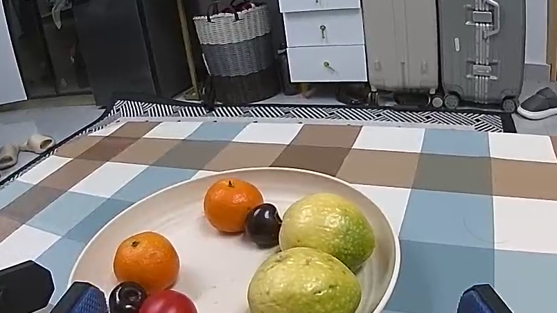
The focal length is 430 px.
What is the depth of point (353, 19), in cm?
185.6
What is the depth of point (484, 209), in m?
0.316
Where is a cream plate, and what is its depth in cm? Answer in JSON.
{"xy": [218, 262], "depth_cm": 30.0}
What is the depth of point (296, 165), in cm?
42.9
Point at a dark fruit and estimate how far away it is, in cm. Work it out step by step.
Location: (264, 222)
Edges: (259, 246), (266, 204)
Size in pixels = √((266 − 259)² + (246 − 204)²) = 43 px
Physical size ≈ 3.1 cm
Distance = focal length × physical size / size in pixels = 430 × 3.1 / 43 = 31.0 cm
